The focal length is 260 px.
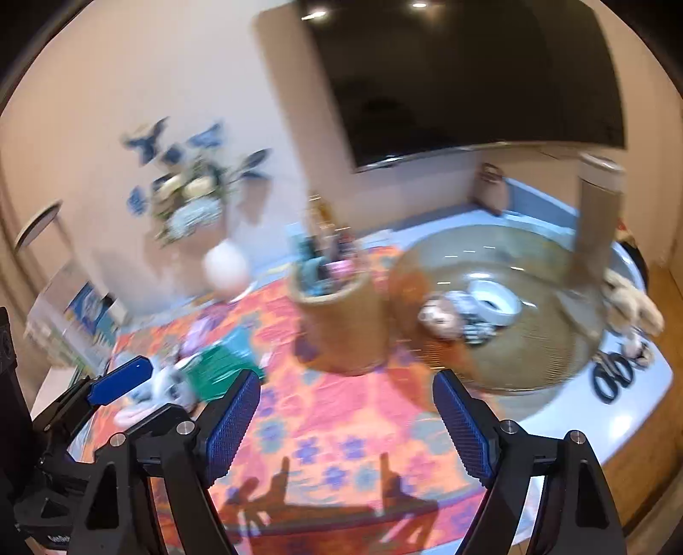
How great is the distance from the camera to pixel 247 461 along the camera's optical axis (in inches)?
9.67

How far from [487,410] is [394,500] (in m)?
0.169

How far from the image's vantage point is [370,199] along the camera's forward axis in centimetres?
54.2

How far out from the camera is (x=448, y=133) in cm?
37.2

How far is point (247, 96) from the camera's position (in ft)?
1.190

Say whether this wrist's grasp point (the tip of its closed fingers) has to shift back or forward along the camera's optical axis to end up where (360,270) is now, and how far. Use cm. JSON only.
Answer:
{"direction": "forward", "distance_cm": 11.2}

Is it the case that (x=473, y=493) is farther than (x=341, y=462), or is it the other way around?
(x=341, y=462)

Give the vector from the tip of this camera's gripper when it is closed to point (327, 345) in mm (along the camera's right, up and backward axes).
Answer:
(-19, -8, -144)

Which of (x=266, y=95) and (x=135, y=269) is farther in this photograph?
(x=135, y=269)

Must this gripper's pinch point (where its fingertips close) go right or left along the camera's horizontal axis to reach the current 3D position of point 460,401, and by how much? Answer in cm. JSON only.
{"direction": "right", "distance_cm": 4.3}

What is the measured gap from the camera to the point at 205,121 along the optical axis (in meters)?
0.373

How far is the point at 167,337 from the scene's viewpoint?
487 mm

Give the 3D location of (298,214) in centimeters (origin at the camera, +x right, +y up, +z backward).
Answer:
(-10.0, 19.1, -54.2)

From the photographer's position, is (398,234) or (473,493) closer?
(473,493)

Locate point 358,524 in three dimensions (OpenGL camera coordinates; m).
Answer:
(0.012, -0.195, -0.171)

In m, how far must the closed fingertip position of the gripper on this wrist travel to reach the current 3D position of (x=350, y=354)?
0.148

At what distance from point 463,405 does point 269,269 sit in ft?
1.776

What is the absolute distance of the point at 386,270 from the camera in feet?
1.406

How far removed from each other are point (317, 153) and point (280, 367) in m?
0.407

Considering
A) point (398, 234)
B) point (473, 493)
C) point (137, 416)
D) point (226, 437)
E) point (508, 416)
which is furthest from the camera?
point (398, 234)

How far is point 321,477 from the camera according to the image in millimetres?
216

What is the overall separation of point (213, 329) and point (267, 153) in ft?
1.161

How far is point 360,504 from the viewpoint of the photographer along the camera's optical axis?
186 mm

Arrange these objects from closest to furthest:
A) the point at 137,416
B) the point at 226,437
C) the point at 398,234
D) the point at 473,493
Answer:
the point at 226,437, the point at 473,493, the point at 137,416, the point at 398,234

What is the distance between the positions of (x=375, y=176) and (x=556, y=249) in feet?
1.254

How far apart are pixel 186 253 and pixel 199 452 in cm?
61.2

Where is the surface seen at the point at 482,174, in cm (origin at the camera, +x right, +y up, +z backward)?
(31.2, 29.1, -48.7)
